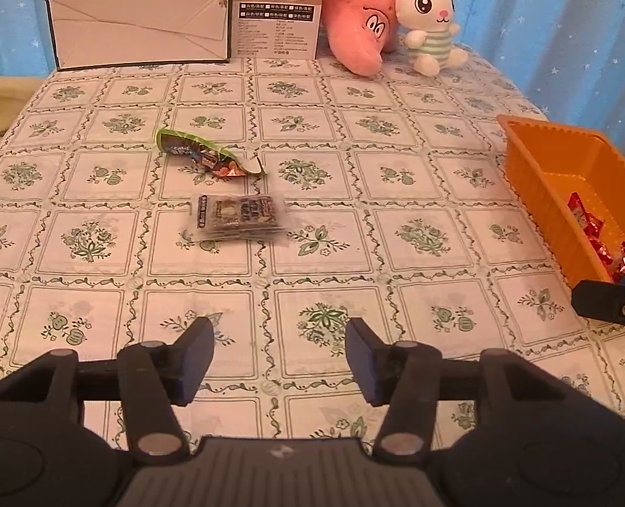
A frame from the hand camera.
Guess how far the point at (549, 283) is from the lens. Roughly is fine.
36 cm
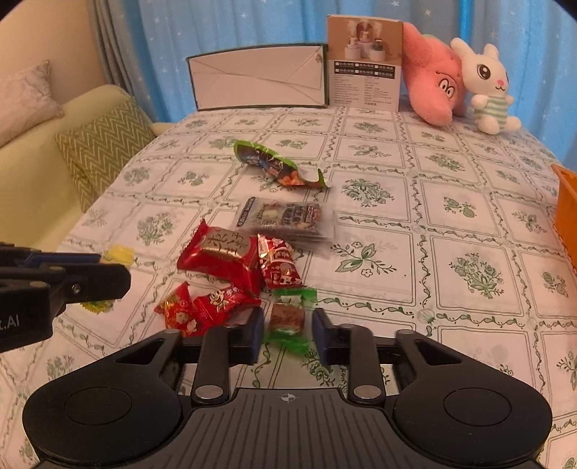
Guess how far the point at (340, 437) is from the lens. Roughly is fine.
4 cm
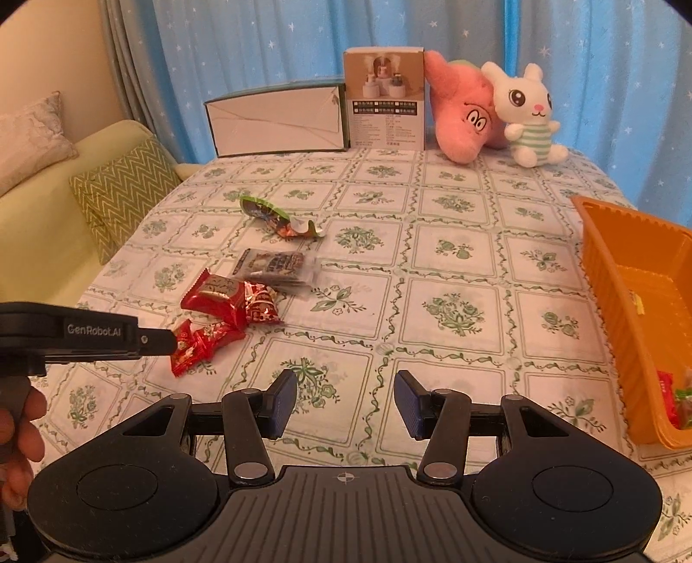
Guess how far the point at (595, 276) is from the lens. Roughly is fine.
24 cm
